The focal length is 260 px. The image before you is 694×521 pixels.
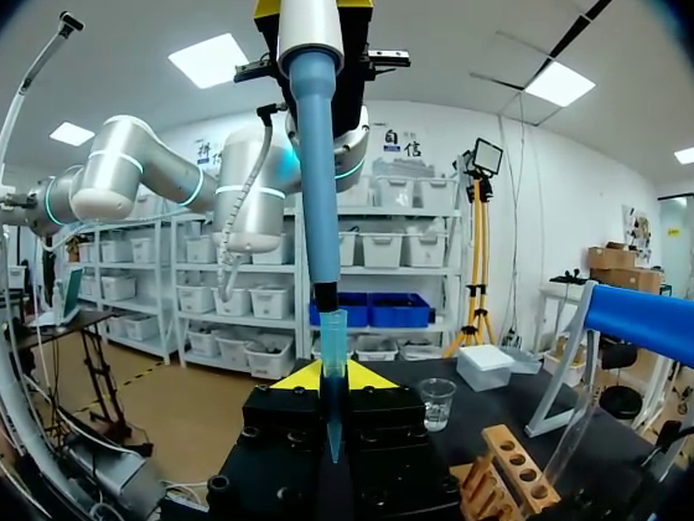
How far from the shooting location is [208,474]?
81.1 cm

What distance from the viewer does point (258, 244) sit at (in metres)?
0.311

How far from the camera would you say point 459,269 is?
1768 millimetres

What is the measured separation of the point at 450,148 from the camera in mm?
2296

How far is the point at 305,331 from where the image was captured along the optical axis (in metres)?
1.864

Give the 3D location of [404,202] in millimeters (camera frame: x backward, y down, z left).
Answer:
(-1831, -417, -417)

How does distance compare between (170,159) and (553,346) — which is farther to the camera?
(553,346)

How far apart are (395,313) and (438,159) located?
1.554 metres

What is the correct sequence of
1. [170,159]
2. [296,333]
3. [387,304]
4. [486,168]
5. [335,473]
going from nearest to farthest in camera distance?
1. [335,473]
2. [170,159]
3. [486,168]
4. [296,333]
5. [387,304]

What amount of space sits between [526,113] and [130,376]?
4.758 metres

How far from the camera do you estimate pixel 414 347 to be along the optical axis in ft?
6.479

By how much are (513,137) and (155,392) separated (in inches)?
165.25

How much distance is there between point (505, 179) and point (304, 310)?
2343 millimetres

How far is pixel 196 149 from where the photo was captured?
242.7 centimetres

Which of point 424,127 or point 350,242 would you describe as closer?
point 350,242

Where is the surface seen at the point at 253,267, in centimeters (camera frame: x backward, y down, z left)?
(-186.9, 4.8, 69.8)

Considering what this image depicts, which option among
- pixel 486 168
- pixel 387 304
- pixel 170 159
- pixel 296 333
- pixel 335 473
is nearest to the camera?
pixel 335 473

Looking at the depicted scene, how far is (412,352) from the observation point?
1.907 metres

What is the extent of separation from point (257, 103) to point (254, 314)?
213.9cm

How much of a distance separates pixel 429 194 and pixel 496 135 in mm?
1426

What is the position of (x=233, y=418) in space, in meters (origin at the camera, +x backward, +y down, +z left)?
(-1.334, 1.009, 0.717)

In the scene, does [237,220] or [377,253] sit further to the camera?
[377,253]

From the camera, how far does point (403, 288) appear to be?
234.2 cm
